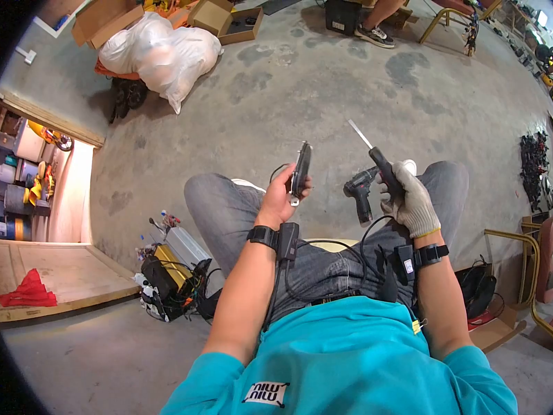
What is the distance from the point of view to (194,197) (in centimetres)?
43.6

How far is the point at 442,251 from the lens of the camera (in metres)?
0.292

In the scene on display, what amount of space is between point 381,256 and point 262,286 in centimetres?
24.1

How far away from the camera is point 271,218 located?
16.06 inches

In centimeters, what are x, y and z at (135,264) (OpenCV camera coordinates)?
(-79.0, 31.1, 96.1)

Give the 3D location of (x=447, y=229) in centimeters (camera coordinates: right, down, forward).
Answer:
(34.7, 4.5, 32.9)

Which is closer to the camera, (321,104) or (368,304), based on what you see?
(368,304)

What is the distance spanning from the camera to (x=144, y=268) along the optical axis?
2.378 feet

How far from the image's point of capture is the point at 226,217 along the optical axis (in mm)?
416

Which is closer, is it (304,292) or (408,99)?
(304,292)

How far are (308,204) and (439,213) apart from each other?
541mm

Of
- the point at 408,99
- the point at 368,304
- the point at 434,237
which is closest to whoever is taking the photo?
the point at 368,304

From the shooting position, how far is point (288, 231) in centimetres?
38.0

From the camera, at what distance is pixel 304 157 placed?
437 millimetres

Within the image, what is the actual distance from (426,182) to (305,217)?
507mm

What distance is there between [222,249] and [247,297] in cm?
13.0

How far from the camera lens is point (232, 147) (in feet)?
2.952

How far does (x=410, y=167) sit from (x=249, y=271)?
0.734m

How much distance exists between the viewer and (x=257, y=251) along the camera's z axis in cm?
36.9

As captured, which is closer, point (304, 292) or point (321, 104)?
point (304, 292)

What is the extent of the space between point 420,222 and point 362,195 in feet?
1.492

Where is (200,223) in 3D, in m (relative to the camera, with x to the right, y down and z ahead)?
(-0.162, 0.034, 0.429)

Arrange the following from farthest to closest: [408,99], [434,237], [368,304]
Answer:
1. [408,99]
2. [434,237]
3. [368,304]
